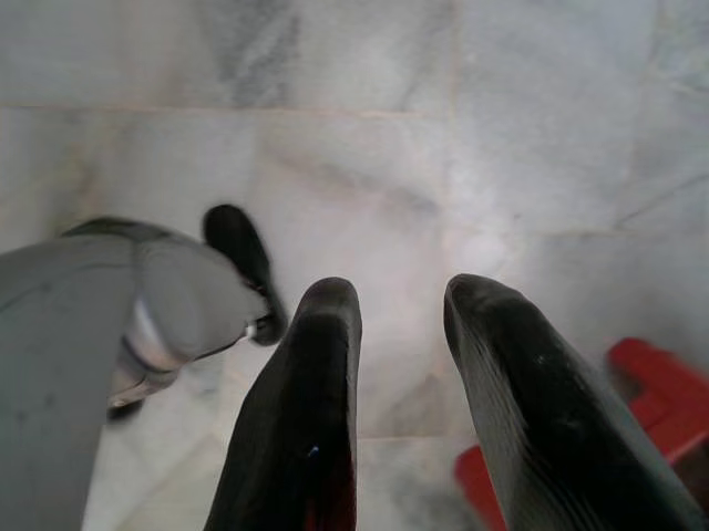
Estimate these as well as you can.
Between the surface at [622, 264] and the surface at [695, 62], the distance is 0.291 m.
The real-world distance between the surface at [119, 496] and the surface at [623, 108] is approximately 0.916 m.
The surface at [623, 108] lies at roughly 0.611 m from the camera.
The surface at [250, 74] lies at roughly 0.580 m from the camera.
